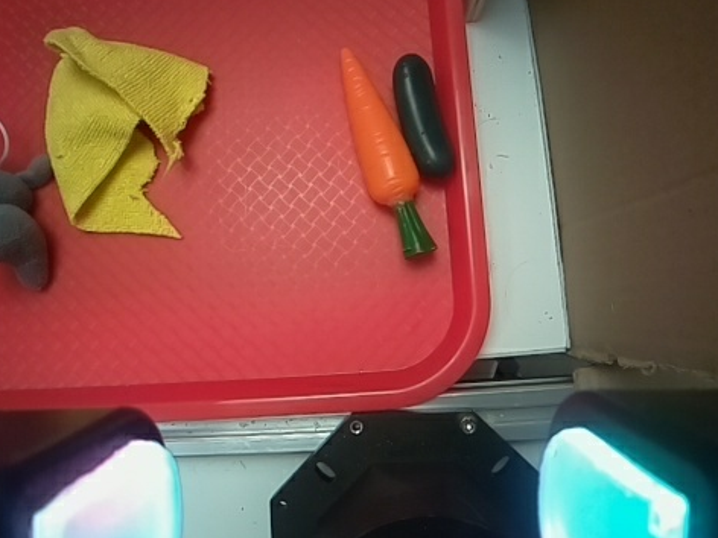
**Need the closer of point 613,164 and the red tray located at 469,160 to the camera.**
point 613,164

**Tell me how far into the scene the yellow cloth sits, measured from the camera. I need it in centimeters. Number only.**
26.6

